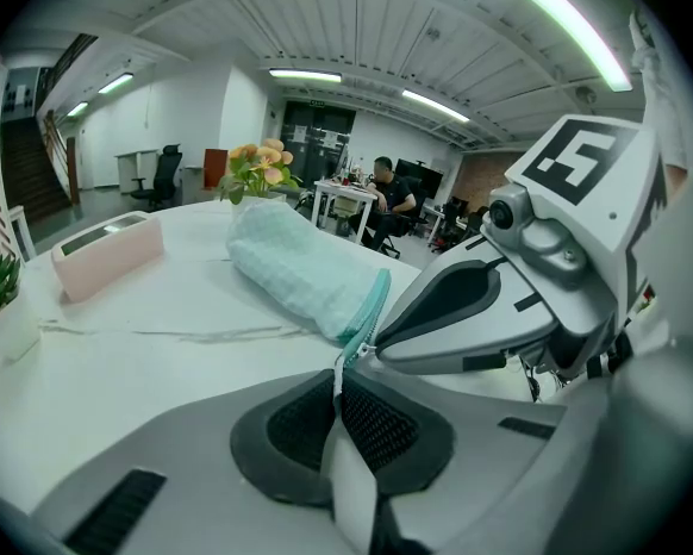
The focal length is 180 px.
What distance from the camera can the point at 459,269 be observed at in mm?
114

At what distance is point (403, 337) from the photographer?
10.6 cm

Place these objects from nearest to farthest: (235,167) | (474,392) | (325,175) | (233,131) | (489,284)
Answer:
(489,284) → (474,392) → (235,167) → (325,175) → (233,131)

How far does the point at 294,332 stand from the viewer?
135mm

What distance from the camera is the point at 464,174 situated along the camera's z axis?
370.6cm

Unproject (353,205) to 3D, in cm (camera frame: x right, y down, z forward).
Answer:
(11.0, -113.4, 271.5)

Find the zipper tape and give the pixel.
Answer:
(337, 376)

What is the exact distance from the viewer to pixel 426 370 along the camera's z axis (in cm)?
9.4

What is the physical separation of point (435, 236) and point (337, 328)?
13.740ft

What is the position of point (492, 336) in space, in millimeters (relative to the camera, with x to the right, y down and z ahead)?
(72, 28, 73)

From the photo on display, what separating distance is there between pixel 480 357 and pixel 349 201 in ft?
9.64

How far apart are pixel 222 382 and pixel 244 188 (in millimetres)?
227

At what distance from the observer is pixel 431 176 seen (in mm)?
3746

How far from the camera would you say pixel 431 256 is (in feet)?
10.02

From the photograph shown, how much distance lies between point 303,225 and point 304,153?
15.714ft

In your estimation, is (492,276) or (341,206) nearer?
(492,276)

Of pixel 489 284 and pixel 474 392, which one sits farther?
pixel 474 392

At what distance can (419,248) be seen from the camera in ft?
10.83
